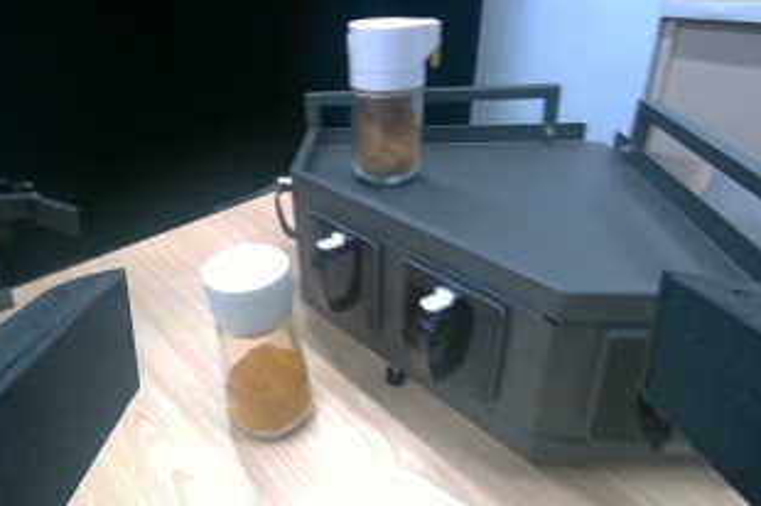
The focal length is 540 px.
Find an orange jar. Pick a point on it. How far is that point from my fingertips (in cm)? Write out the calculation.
Where the fingertips would meet: pixel (382, 283), depth ≈ 11.2 cm
Orange jar: pixel (261, 345), depth ≈ 36.2 cm
Ahead = object depth - fingertip depth = 36.2 - 11.2 = 25.0 cm
Right of the fingertips ≈ -6.2 cm
Down from the fingertips ≈ 5.7 cm
Total distance = √(ahead² + right² + down²) = √(25.0² + (-6.2)² + 5.7²) = 26.4 cm
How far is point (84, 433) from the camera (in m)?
0.079
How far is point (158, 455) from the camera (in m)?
0.392
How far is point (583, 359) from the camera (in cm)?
31.4
